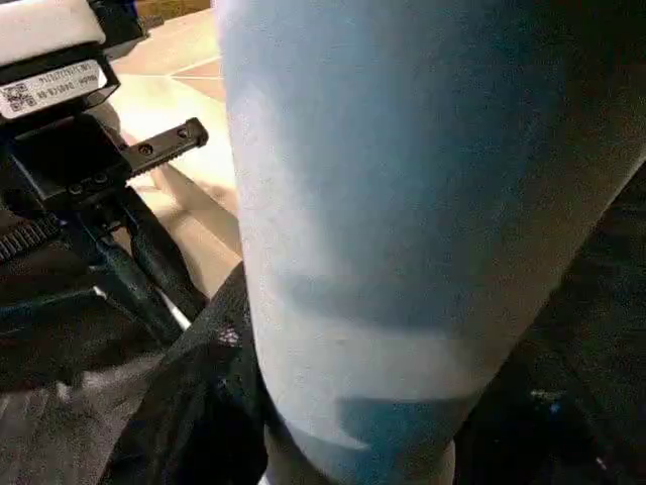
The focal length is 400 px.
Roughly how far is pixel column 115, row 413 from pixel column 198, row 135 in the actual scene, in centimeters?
14.9
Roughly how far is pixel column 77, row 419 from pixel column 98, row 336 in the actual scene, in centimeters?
4.5
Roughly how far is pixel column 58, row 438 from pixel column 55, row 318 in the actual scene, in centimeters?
7.2
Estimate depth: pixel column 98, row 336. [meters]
0.218
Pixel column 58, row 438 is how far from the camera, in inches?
7.3
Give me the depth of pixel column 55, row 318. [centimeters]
22.8
